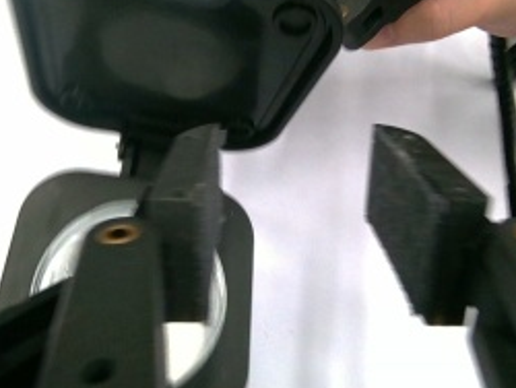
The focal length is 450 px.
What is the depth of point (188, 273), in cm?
7.9
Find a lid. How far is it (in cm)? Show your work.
Pixel: (170, 46)
Edges: (14, 2), (313, 80)
Apparent size = sqrt((313 - 14)^2 + (80 - 2)^2) = 309 px
Physical size: about 7.2 cm
Distance from the camera = focal length * physical size / apparent size = 450 * 7.2 / 309 = 10.5 cm
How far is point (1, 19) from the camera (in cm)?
24.6
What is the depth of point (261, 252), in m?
0.235
